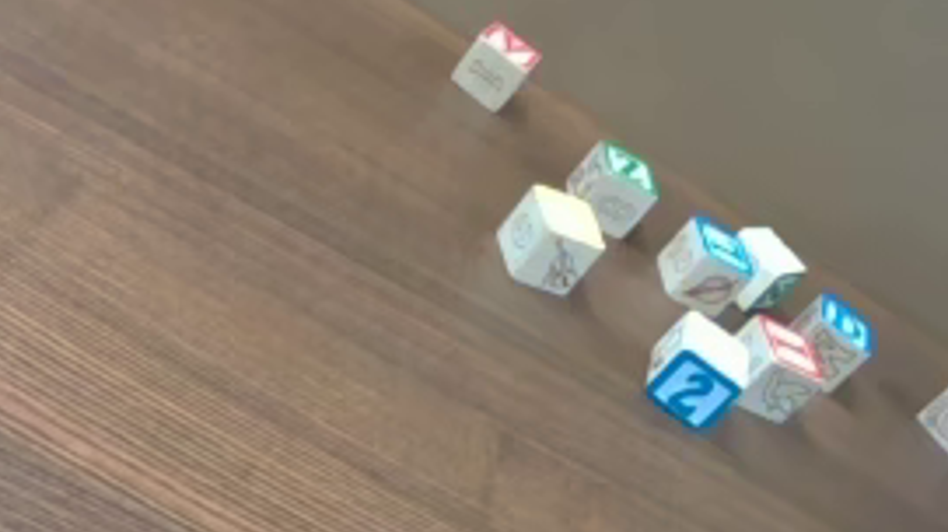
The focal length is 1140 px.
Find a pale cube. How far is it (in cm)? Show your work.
Location: (547, 239)
Edges: (518, 281), (581, 201)
Apparent size = sqrt((581 - 518)^2 + (281 - 201)^2) = 102 px
Actual size ≈ 4.3 cm
Depth = focal length * actual size / apparent size = 1140 * 4.3 / 102 = 48.1 cm
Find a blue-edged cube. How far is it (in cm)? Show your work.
Location: (704, 369)
Edges: (659, 343), (738, 402)
Apparent size = sqrt((738 - 659)^2 + (402 - 343)^2) = 99 px
Actual size ≈ 3.8 cm
Depth = focal length * actual size / apparent size = 1140 * 3.8 / 99 = 43.8 cm
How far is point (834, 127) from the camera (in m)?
0.634
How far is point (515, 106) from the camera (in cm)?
60.4
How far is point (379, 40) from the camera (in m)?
0.572
